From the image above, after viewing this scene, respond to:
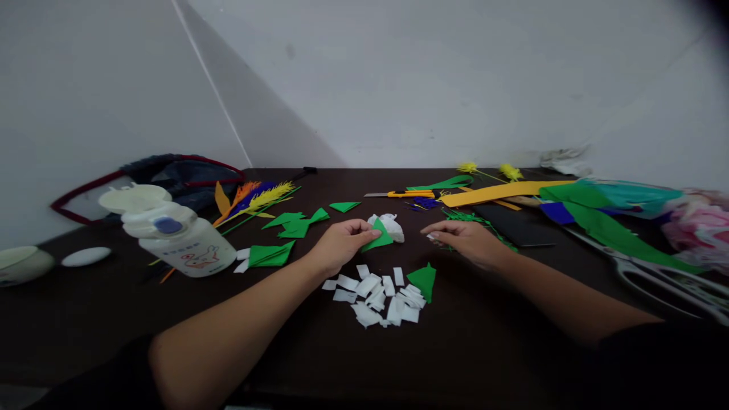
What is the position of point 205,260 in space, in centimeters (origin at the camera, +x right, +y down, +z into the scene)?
(-23.8, 11.4, 26.7)

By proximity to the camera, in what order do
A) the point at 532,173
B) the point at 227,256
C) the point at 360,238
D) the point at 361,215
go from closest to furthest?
1. the point at 360,238
2. the point at 227,256
3. the point at 361,215
4. the point at 532,173

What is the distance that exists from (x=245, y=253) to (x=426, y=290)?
1.057ft

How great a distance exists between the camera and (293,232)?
38.1 cm

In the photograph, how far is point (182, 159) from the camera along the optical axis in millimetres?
505

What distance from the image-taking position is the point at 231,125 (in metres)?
0.70

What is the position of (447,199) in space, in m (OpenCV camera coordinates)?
(0.233, -0.013, 0.498)

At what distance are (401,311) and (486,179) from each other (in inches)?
24.77

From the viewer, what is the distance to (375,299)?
0.785 ft

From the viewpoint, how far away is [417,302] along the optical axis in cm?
23.4

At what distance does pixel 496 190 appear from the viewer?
522mm

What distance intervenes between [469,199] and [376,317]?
0.43 m

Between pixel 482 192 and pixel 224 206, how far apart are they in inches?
28.34

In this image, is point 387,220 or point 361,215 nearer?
point 387,220

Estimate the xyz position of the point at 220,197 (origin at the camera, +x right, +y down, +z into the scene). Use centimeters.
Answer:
(-38.3, -2.0, 47.5)

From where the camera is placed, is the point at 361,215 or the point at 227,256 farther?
the point at 361,215

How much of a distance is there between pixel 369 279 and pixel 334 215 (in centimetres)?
22.8

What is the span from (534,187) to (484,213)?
0.23m

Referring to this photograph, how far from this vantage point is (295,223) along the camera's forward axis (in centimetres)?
40.9

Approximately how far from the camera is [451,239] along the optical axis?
26.2 centimetres

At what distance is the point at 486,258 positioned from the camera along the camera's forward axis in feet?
0.77

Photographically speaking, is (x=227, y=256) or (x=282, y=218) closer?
(x=227, y=256)

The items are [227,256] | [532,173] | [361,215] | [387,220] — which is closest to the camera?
[227,256]
